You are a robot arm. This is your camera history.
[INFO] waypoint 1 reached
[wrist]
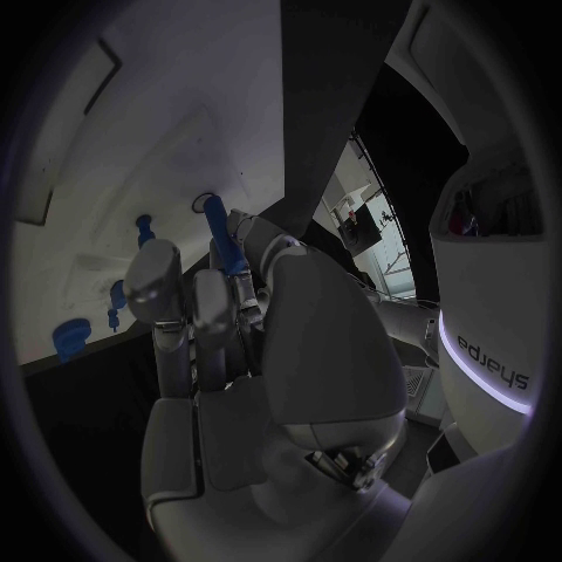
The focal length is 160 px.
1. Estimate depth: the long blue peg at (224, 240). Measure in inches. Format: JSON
{"result_in": 4.7}
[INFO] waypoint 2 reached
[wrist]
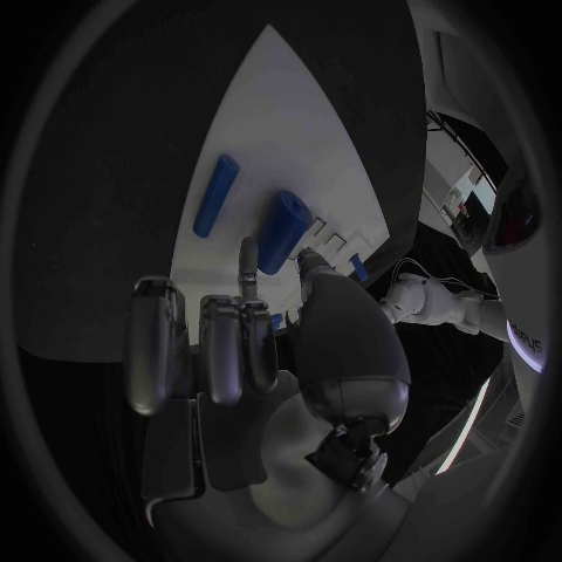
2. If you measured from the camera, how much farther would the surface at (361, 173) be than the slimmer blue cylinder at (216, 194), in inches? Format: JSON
{"result_in": 2.0}
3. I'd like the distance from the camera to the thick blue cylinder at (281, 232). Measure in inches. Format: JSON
{"result_in": 4.5}
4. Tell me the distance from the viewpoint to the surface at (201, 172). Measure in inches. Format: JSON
{"result_in": 3.3}
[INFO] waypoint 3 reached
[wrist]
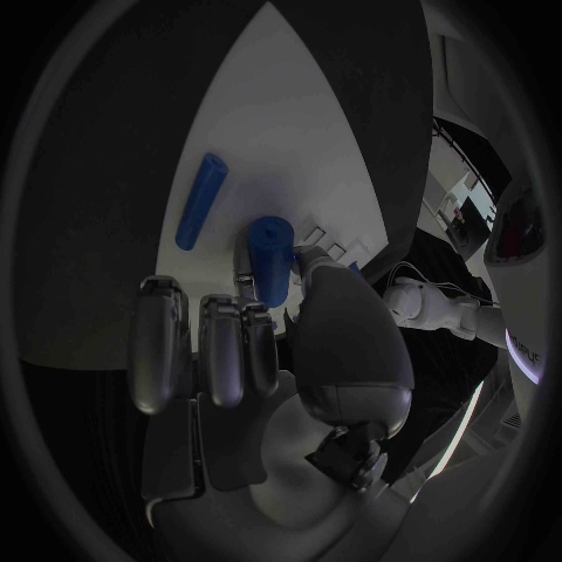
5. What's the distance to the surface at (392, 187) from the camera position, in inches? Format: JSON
{"result_in": 6.1}
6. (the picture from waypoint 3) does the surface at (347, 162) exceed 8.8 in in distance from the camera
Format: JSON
{"result": false}
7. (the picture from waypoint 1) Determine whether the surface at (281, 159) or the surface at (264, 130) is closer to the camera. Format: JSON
{"result": "surface at (264, 130)"}
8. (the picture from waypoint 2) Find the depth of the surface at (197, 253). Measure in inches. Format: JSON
{"result_in": 5.1}
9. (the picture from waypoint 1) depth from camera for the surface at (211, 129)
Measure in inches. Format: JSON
{"result_in": 2.6}
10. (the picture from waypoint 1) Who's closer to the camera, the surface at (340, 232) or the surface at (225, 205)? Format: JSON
{"result": "surface at (225, 205)"}
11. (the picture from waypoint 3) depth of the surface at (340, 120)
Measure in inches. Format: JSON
{"result_in": 3.0}
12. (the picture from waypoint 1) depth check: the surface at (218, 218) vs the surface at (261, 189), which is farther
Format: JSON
{"result": "surface at (261, 189)"}
